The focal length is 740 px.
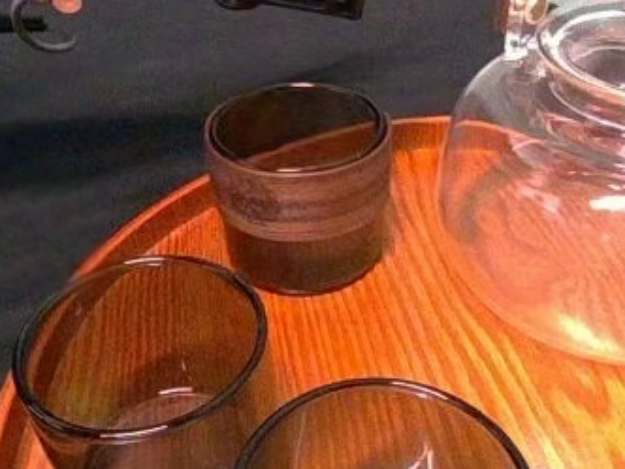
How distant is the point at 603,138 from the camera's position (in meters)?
0.231

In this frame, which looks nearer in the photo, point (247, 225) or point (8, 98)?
point (247, 225)

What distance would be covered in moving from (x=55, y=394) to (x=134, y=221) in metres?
0.117

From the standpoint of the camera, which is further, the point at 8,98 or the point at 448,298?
the point at 8,98

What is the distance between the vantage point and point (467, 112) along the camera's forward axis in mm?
272

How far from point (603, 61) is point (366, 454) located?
0.148 metres

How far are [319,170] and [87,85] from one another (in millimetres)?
259

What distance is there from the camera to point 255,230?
0.927ft

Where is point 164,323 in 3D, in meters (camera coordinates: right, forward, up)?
(-0.047, 0.241, -0.029)

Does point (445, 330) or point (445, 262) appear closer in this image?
point (445, 330)

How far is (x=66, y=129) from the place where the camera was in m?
0.426

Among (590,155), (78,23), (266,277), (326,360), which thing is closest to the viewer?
(590,155)

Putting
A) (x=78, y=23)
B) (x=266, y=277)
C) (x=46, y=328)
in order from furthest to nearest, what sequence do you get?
(x=78, y=23) > (x=266, y=277) > (x=46, y=328)

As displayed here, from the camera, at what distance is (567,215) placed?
235 millimetres

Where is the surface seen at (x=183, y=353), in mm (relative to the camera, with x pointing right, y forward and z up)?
(-43, 248, -40)

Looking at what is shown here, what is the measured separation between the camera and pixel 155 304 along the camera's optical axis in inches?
9.30

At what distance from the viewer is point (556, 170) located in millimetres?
238

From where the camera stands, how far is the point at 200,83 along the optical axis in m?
0.465

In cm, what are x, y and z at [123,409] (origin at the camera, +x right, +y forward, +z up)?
(-6.3, 24.6, -5.8)

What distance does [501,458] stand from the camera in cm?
17.1

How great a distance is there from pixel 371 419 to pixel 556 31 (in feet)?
0.501

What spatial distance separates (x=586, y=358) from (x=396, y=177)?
138mm
